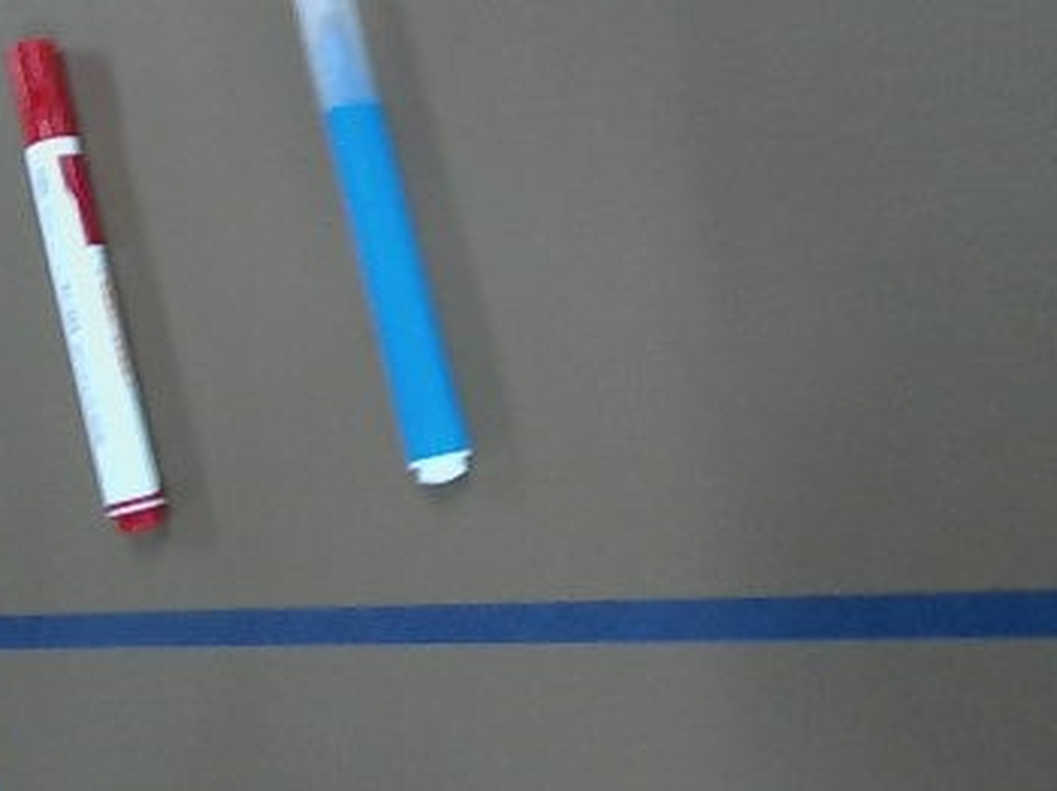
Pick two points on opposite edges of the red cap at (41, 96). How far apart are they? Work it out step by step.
Actual size ~ 2.9 cm
Edge pixels: (30, 41), (51, 138)
Apparent size = sqrt((51 - 30)**2 + (138 - 41)**2) = 99 px
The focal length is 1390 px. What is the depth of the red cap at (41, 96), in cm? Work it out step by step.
Distance from the camera = focal length * actual size / apparent size = 1390 * 2.9 / 99 = 40.7 cm
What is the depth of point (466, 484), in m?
0.350
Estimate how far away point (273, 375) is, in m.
0.375
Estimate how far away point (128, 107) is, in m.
0.397
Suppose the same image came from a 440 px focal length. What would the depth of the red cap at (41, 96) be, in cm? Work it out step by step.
Distance from the camera = focal length * actual size / apparent size = 440 * 2.9 / 99 = 12.9 cm
